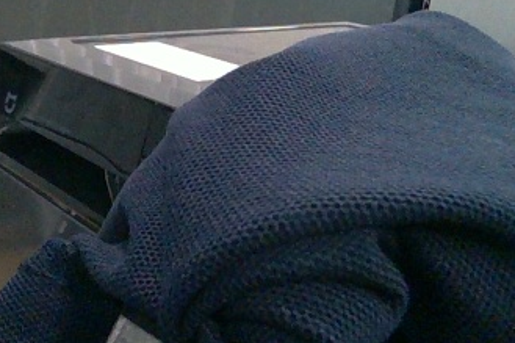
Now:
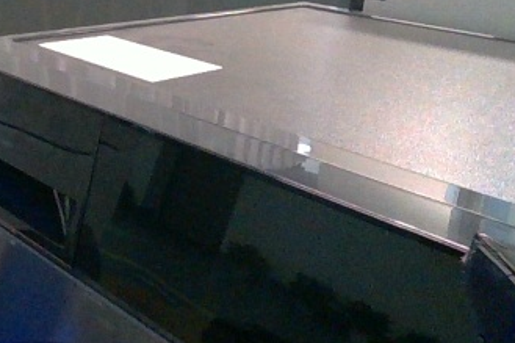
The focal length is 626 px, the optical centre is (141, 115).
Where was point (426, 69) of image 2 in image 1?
hidden
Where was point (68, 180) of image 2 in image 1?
[118, 163]
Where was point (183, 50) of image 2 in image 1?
[227, 57]
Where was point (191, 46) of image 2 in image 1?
[235, 54]
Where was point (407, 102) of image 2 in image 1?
hidden
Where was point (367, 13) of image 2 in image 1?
hidden
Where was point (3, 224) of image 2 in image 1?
[56, 204]
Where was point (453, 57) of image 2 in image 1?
hidden
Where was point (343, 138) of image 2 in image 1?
hidden
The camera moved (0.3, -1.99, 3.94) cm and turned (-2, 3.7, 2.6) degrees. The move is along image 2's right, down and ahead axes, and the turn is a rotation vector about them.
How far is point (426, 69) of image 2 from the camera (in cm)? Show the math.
Match in image 1: hidden, so can't triangulate
Depth ≈ 50.3 cm
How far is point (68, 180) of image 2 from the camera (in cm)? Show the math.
Match in image 1: (118, 163)
Lens distortion: small
Corrected for the turn = (118, 163) rotated by (2, -3.7, -2.6) degrees = (79, 143)
Disparity in y = 143 − 180 = -37 px
Pixels from centre = 143 − 115 = 28 px
Depth = (focal length × move down − pixels from centre × move ahead) / disparity = (626 × (-1.99) − 28 × 3.94) / (-37) = (-1245.74 − 110.32) / (-37) = -1356.06 / (-37) = 36.7 cm
